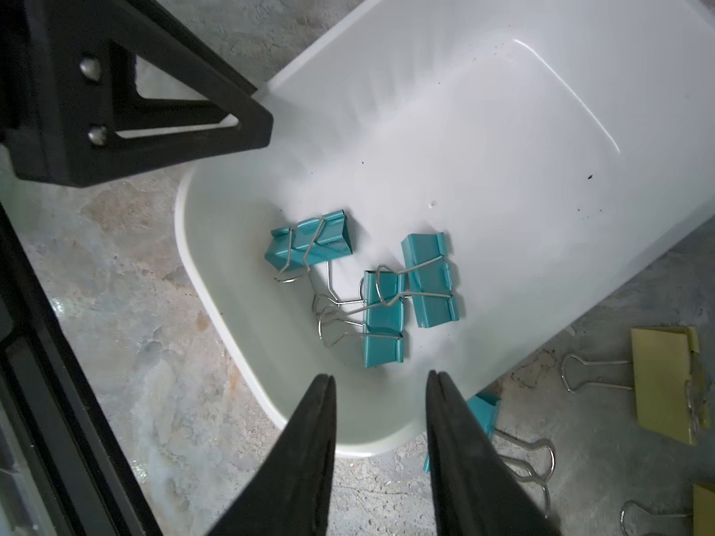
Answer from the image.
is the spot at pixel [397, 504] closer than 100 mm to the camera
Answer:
no
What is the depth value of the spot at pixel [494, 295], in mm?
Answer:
It's about 175 mm away.
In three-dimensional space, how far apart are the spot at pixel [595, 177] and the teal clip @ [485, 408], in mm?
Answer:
Around 144 mm, point to point.
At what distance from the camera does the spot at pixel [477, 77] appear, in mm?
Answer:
It's 195 mm away.
